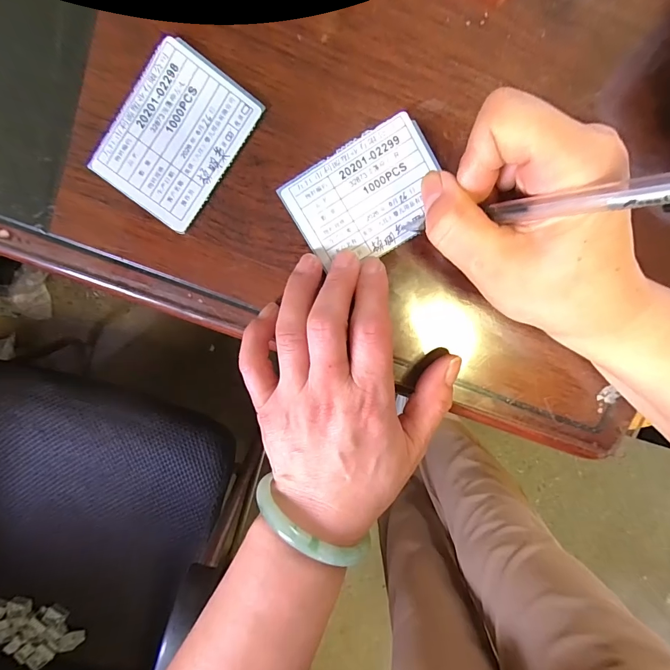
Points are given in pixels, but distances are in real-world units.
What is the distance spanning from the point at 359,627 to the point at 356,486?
1214mm

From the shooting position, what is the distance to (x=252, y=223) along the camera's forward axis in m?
0.22

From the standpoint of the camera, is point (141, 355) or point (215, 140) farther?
point (141, 355)

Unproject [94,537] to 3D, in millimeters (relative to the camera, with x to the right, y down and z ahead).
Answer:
(-392, 330, 614)

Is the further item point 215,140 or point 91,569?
point 91,569

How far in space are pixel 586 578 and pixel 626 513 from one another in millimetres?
744

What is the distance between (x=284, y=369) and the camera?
0.659 ft

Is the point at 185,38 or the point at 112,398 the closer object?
the point at 185,38

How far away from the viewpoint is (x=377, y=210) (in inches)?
8.40

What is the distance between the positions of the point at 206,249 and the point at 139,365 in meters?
0.97

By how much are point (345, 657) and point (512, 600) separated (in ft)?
3.07

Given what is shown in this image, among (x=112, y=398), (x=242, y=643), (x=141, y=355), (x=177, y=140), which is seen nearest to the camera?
(x=242, y=643)

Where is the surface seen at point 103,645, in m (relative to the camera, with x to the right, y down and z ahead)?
(-0.379, 0.509, 0.617)

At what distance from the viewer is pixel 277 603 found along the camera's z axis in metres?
0.19

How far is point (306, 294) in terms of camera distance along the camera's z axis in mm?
199

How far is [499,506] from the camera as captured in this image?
0.59 m

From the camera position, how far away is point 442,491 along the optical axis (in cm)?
71.5

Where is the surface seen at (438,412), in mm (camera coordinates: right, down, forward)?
(58, 44, 213)

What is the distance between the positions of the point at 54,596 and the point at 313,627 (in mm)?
695

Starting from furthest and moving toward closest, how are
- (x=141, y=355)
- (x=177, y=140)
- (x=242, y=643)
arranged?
(x=141, y=355) > (x=177, y=140) > (x=242, y=643)

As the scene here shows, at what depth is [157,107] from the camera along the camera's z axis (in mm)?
205

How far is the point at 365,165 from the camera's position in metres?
0.21

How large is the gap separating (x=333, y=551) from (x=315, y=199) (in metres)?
0.19
